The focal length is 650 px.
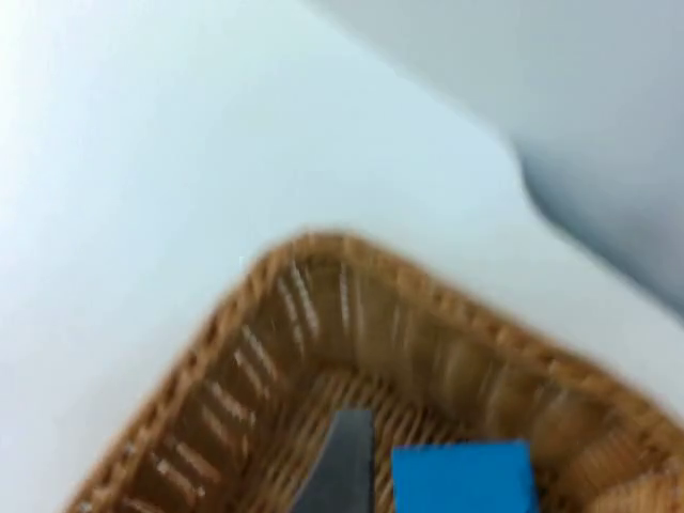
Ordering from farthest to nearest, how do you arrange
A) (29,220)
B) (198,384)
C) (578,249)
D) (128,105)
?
(128,105) > (29,220) > (578,249) > (198,384)

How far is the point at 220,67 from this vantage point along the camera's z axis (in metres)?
0.41

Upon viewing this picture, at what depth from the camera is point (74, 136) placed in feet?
1.29

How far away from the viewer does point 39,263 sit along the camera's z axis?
1.168ft

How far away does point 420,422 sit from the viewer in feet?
0.96

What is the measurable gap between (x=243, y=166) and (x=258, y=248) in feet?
0.18

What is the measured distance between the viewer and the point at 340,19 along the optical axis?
408 millimetres

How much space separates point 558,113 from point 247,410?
0.674ft

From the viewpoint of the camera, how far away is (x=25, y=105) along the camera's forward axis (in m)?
0.41

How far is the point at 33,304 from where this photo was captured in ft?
1.13

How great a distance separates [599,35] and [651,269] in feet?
0.44

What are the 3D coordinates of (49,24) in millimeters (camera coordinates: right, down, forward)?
(-194, -168, 439)

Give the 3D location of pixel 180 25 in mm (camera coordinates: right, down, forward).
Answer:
(-105, -164, 431)

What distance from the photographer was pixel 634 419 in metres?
0.23

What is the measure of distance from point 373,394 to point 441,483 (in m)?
0.07

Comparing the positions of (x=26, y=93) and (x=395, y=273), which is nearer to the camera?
(x=395, y=273)

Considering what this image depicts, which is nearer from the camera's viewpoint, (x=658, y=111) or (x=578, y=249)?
(x=658, y=111)
